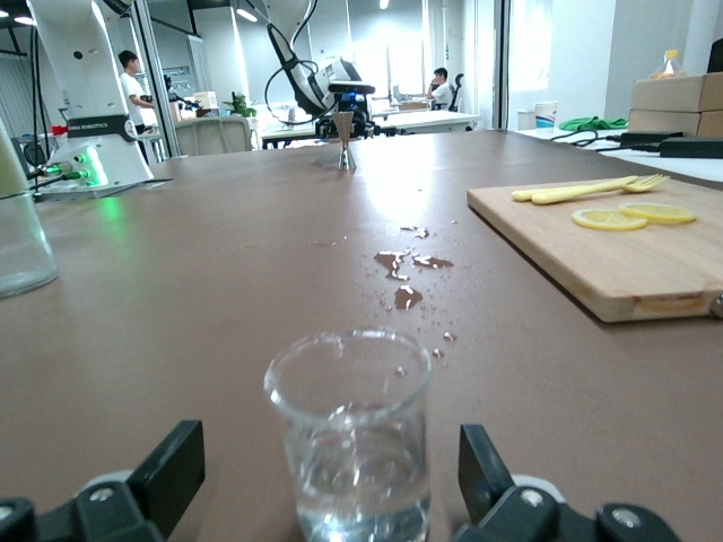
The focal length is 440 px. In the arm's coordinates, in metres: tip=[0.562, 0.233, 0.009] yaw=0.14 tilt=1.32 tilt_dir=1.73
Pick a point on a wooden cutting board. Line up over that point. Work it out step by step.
Wooden cutting board: at (653, 271)
Where the gripper would land: (340, 465)
Error right in the picture ≈ 0.196 m
Error up in the picture ≈ 0.122 m
Picture right, in the arm's axes = (cos(yaw), sin(yaw)) = (cos(0.14), sin(0.14)) = (0.990, 0.140)
Picture up, in the arm's axes = (-sin(yaw), cos(yaw)) = (-0.140, 0.990)
Move = error right · picture right + error up · picture up = 0.196 · (0.990, 0.140) + 0.122 · (-0.140, 0.990) = (0.177, 0.148) m
Target = tip + move = (0.562, 0.233) + (0.177, 0.148) = (0.739, 0.381) m
Distance to move = √(0.177² + 0.148²) = 0.231 m
Lined up before moving (within 0.02 m)? 0.231 ≥ 0.02, so no
